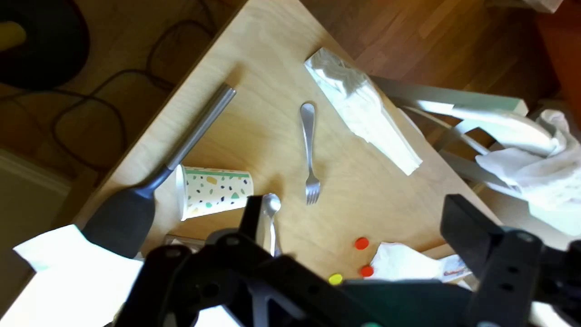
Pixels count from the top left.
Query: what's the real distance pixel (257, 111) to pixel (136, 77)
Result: 79.5 centimetres.
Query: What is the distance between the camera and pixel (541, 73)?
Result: 157.3 centimetres.
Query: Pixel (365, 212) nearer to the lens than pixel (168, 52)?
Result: Yes.
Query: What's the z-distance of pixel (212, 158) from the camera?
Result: 55.3 centimetres.
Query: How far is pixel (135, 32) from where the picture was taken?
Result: 107.8 centimetres.
